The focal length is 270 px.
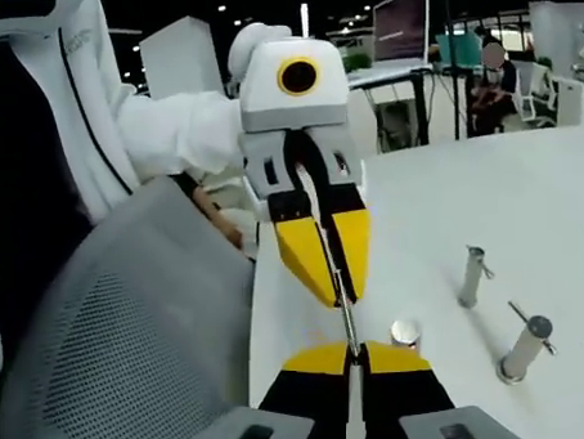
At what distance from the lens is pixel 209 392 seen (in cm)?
19.9

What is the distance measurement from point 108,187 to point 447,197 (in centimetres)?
44.9

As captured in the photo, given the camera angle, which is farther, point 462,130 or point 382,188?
point 462,130

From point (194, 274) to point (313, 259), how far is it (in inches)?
7.33

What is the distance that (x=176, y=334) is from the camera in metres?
0.213

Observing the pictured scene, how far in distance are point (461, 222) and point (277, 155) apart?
262 millimetres

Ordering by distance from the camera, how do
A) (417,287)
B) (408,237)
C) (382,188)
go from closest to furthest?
1. (417,287)
2. (408,237)
3. (382,188)

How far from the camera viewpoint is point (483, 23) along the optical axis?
316.4cm

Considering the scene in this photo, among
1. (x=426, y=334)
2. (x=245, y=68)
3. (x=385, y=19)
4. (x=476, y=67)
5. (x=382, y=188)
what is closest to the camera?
(x=245, y=68)

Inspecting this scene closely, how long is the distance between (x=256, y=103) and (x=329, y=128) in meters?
0.057

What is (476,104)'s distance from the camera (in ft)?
5.627

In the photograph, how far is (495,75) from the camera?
62.25 inches

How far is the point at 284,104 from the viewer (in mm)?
169

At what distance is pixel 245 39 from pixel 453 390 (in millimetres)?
297

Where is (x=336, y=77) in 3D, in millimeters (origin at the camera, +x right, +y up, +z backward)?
(26, 93, -160)

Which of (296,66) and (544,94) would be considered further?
(544,94)

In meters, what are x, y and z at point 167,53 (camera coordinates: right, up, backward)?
(-2.166, 2.650, -3.527)

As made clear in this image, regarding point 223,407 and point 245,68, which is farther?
point 223,407

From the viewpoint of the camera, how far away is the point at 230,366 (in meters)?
0.238

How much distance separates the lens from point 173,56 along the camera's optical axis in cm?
356.4

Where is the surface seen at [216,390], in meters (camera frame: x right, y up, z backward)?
(-0.075, -0.152, -0.206)

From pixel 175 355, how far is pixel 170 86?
184.48 inches

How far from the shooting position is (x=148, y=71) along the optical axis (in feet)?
11.838
